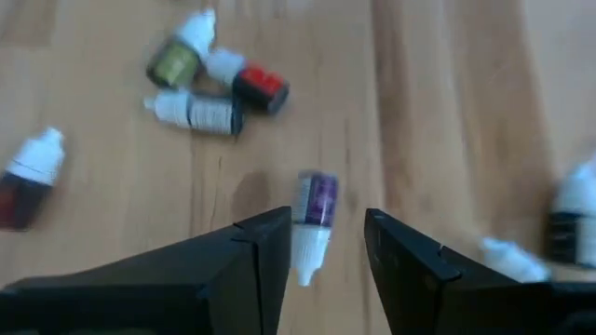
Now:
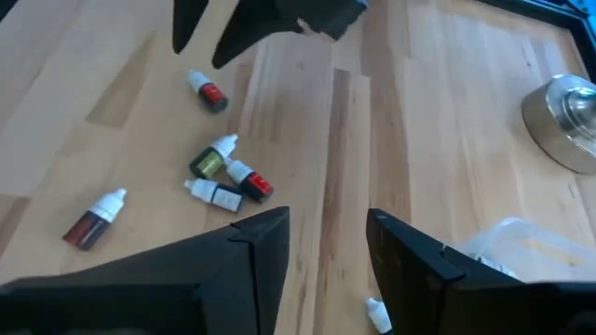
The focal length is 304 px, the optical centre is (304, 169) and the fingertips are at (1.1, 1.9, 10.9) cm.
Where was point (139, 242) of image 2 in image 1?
[101, 201]
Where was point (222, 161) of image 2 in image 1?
[196, 58]
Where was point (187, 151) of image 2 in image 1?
[145, 52]
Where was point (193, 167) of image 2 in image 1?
[152, 75]
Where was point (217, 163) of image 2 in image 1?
[188, 62]
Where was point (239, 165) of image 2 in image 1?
[224, 57]
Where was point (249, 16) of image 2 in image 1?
out of view
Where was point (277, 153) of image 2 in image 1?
[287, 32]
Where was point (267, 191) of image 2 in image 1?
[277, 90]
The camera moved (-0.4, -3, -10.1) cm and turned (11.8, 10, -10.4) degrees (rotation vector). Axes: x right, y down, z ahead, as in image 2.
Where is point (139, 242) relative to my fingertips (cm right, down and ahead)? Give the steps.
Same point in image 1: (101, 201)
Lens distortion: small
With the camera's turn undone = (101, 201) rotated by (-11.8, -10, 10.4) degrees = (-5, 226)
Disparity in x = -5 - 139 = -144 px
Pixels from centre = -5 - 304 = -309 px
Depth = (focal length · move right - pixels from centre · move ahead) / disparity = (304 · (-0.4) - (-309) · (-10.1)) / (-144) = (-121.6 - 3120.9) / (-144) = -3242.5 / (-144) = 22.5 cm
Right of the camera = (x - centre x) · depth / focal length = (139 - 304) · 22.5 / 304 = -12.2 cm
Down from the camera = (y - centre y) · depth / focal length = (242 - 169) · 22.5 / 304 = 5.4 cm
Offset = (right, down, depth) - fingertips = (-12.2, 5.4, 22.5) - (1.1, 1.9, 10.9) = (-13.3, 3.5, 11.6) cm
Would the fingertips close on that exact spot? no
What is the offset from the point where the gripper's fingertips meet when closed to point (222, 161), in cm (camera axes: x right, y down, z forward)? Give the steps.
Same point in image 1: (196, 58)
Lens distortion: small
With the camera's turn undone = (196, 58) rotated by (-11.8, -10, 10.4) degrees = (158, 97)
Disparity in x = 158 - 222 = -64 px
Pixels from centre = 158 - 304 = -146 px
Depth = (focal length · move right - pixels from centre · move ahead) / disparity = (304 · (-0.4) - (-146) · (-10.1)) / (-64) = (-121.6 - 1474.6) / (-64) = -1596.2 / (-64) = 24.9 cm
Right of the camera = (x - centre x) · depth / focal length = (222 - 304) · 24.9 / 304 = -6.7 cm
Down from the camera = (y - centre y) · depth / focal length = (161 - 169) · 24.9 / 304 = -0.7 cm
Offset = (right, down, depth) - fingertips = (-6.7, -0.7, 24.9) - (1.1, 1.9, 10.9) = (-7.8, -2.6, 14.0) cm
Would the fingertips close on that exact spot? no
